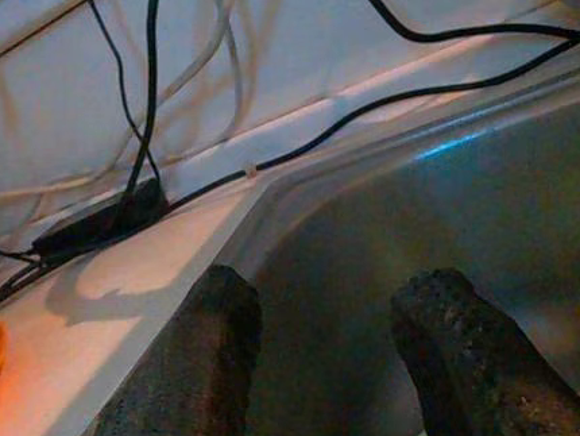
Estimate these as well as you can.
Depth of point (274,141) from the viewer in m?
Estimated at 0.489 m.

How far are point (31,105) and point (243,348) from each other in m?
0.536 m

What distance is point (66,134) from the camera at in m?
It's 0.546 m away.

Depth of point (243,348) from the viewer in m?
0.084 m from the camera.

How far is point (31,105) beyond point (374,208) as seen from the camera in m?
Point (31,105) is 0.169 m farther back.

